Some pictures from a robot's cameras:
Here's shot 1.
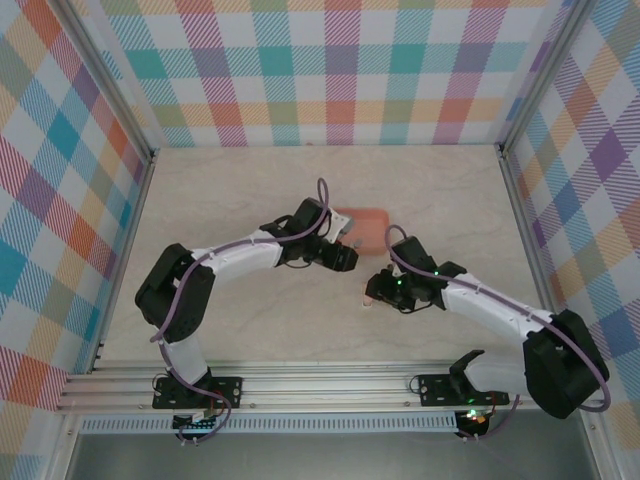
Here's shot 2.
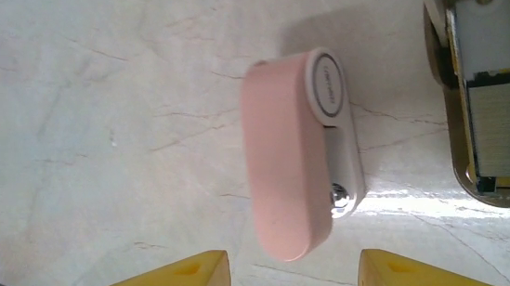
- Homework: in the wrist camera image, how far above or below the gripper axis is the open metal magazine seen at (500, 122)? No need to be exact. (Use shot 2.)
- up by 3 cm
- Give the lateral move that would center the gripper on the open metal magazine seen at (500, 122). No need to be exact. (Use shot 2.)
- right by 5 cm
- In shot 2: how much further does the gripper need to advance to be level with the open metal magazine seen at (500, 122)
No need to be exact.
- approx. 2 cm
